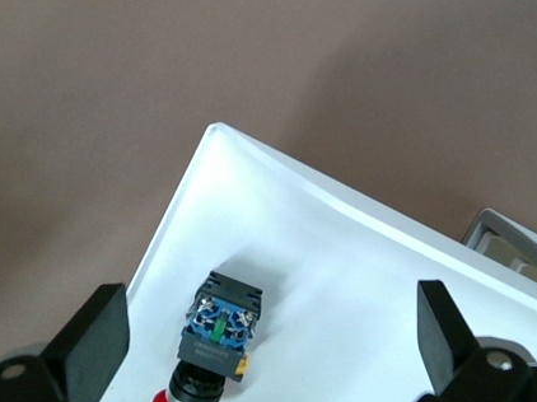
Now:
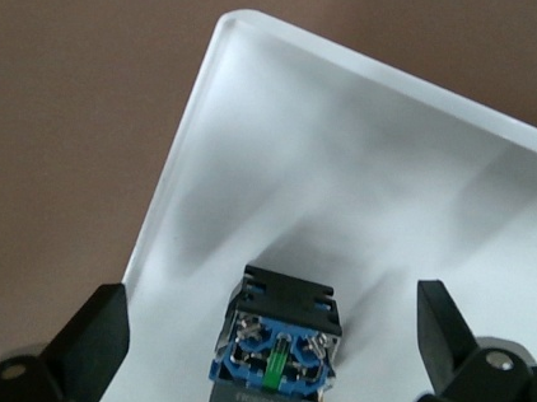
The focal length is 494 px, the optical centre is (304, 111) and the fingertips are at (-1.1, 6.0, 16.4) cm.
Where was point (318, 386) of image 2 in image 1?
[243, 342]
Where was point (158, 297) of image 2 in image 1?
[155, 286]
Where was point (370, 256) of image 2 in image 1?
[291, 273]
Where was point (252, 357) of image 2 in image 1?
[206, 322]
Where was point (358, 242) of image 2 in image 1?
[281, 263]
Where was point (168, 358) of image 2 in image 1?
[157, 324]
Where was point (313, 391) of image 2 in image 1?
[240, 345]
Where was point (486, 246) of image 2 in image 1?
[360, 273]
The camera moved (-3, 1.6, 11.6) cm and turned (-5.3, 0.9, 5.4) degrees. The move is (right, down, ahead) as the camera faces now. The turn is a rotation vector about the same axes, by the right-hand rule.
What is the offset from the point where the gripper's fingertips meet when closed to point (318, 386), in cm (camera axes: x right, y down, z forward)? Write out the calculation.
In image 1: (243, 342)
Lens distortion: small
Corrected for the turn = (243, 342) rotated by (5.3, -0.9, -5.4) degrees = (257, 294)
Parallax in y = 294 − 386 = -92 px
Pixels from centre = 294 − 111 = 183 px
Depth = (focal length × move down − pixels from centre × move ahead) / parallax = (494 × 1.6 − 183 × 11.6) / (-92) = (790.4 − 2122.8) / (-92) = -1332.4 / (-92) = 14.5 cm
Right of the camera = (x − centre x) × depth / focal length = (318 − 304) × 14.5 / 494 = 0.4 cm
Down from the camera = (y − centre y) × depth / focal length = (386 − 111) × 14.5 / 494 = 8.1 cm
From the fingertips = (right, down, depth) − fingertips = (0.4, 8.1, 14.5) − (-1.1, 6.0, 16.4) = (1.5, 2.1, -1.9) cm
Would closing now pinch that exact spot? no
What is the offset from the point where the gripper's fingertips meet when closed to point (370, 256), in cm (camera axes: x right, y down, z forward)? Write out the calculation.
In image 1: (291, 273)
Lens distortion: small
Corrected for the turn = (291, 273) rotated by (5.3, -0.9, -5.4) degrees = (296, 225)
Parallax in x = 296 − 370 = -74 px
Pixels from centre = 296 − 304 = -8 px
Depth = (focal length × move right − pixels from centre × move ahead) / parallax = (494 × (-3) − (-8) × 11.6) / (-74) = (-1482 − (-92.8)) / (-74) = -1389.2 / (-74) = 18.8 cm
Right of the camera = (x − centre x) × depth / focal length = (370 − 304) × 18.8 / 494 = 2.5 cm
Down from the camera = (y − centre y) × depth / focal length = (256 − 111) × 18.8 / 494 = 5.5 cm
From the fingertips = (right, down, depth) − fingertips = (2.5, 5.5, 18.8) − (-1.1, 6.0, 16.4) = (3.6, -0.5, 2.4) cm
Would closing now pinch that exact spot? no
